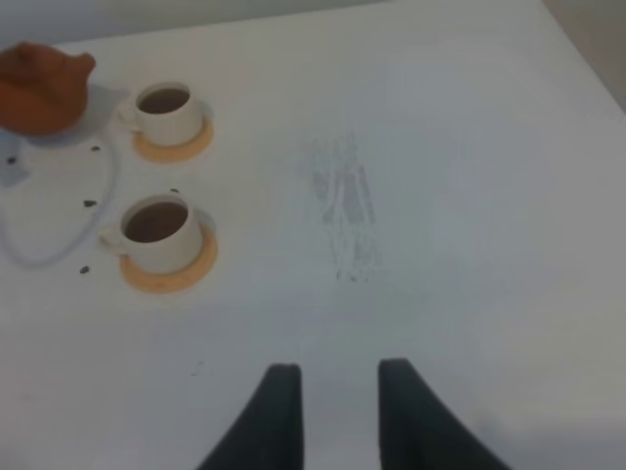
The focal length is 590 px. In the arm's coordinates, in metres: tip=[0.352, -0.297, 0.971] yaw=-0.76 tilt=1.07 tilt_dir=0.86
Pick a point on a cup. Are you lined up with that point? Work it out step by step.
Cup: at (157, 232)
Spot straight below the gripper: below the image
Gap right in the image ≈ -0.132 m
Gap up in the image ≈ 0.218 m
Image right, in the arm's axes = (cos(yaw), sin(yaw)) = (cos(-0.76), sin(-0.76)) = (0.725, -0.689)
Image up, in the arm's axes = (-sin(yaw), cos(yaw)) = (0.689, 0.725)
Move = gap right × image right + gap up × image up = -0.132 × (0.725, -0.689) + 0.218 × (0.689, 0.725) = (0.055, 0.249) m
Target = tip + move = (0.352, -0.297) + (0.055, 0.249) = (0.407, -0.048) m
Distance to move = √(0.055² + 0.249²) = 0.255 m
Lined up (within 0.02 m)? 0.255 ≥ 0.02, so no
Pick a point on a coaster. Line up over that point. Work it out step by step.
Coaster: at (144, 281)
Spot straight below the gripper: below the image
Gap right in the image ≈ -0.144 m
Gap up in the image ≈ 0.192 m
Image right, in the arm's axes = (cos(yaw), sin(yaw)) = (cos(-0.76), sin(-0.76)) = (0.725, -0.689)
Image up, in the arm's axes = (-sin(yaw), cos(yaw)) = (0.689, 0.725)
Move = gap right × image right + gap up × image up = -0.144 × (0.725, -0.689) + 0.192 × (0.689, 0.725) = (0.028, 0.238) m
Target = tip + move = (0.352, -0.297) + (0.028, 0.238) = (0.380, -0.059) m
Distance to move = √(0.028² + 0.238²) = 0.240 m
Already lined up (within 0.02 m)? 0.240 ≥ 0.02, so no
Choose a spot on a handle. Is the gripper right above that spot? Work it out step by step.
Handle: at (110, 239)
Spot straight below the gripper: below the image
Gap right in the image ≈ -0.166 m
Gap up in the image ≈ 0.216 m
Image right, in the arm's axes = (cos(yaw), sin(yaw)) = (cos(-0.76), sin(-0.76)) = (0.725, -0.689)
Image up, in the arm's axes = (-sin(yaw), cos(yaw)) = (0.689, 0.725)
Move = gap right × image right + gap up × image up = -0.166 × (0.725, -0.689) + 0.216 × (0.689, 0.725) = (0.028, 0.271) m
Target = tip + move = (0.352, -0.297) + (0.028, 0.271) = (0.380, -0.026) m
Distance to move = √(0.028² + 0.271²) = 0.272 m
Lined up (within 0.02 m)? 0.272 ≥ 0.02, so no
